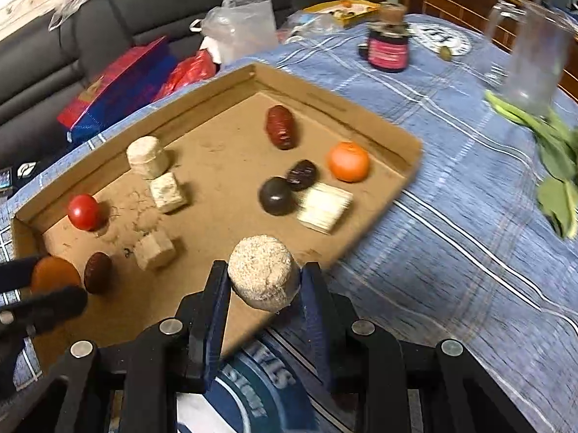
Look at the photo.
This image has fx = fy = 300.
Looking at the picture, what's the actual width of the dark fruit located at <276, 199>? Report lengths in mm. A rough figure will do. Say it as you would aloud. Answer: twenty-four millimetres
